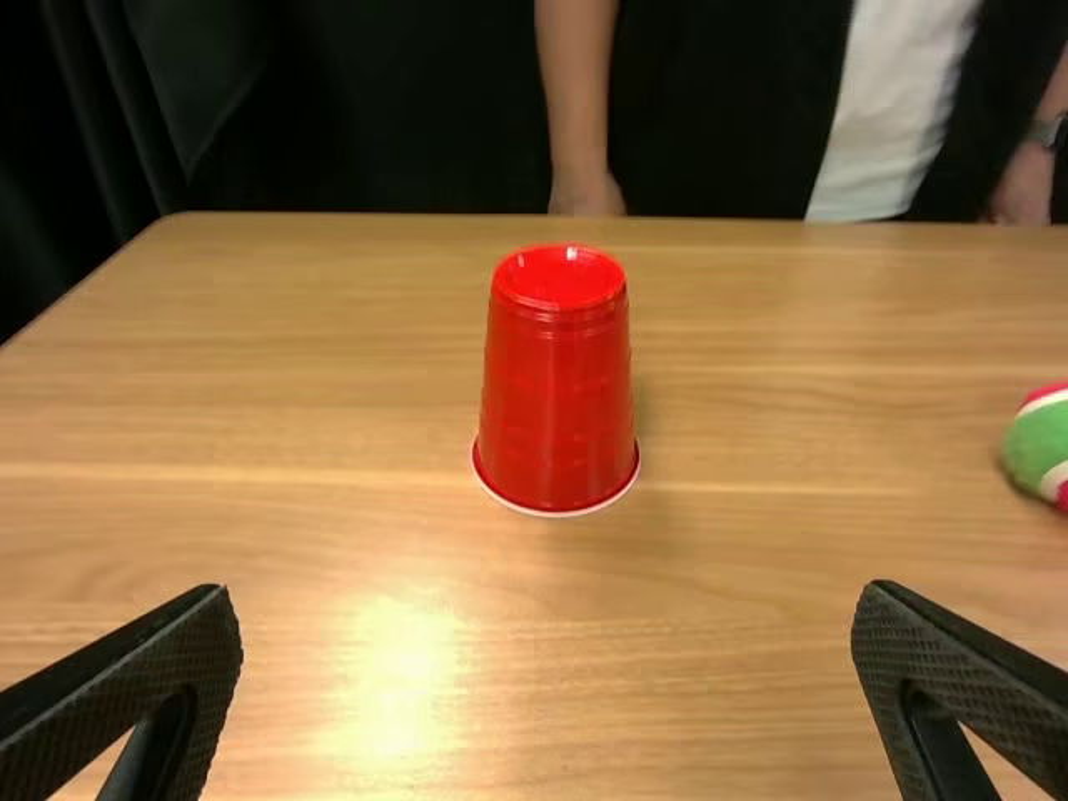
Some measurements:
Question: Is the breadth of the cup near x=554, y=454 smaller than 11 centimetres? Answer yes or no.
Answer: Yes

Question: Give an estimate of the overall length of the cup near x=554, y=454. Use a full sentence.
Answer: The real-world length of the cup near x=554, y=454 comes to approximately 13.6 centimetres.

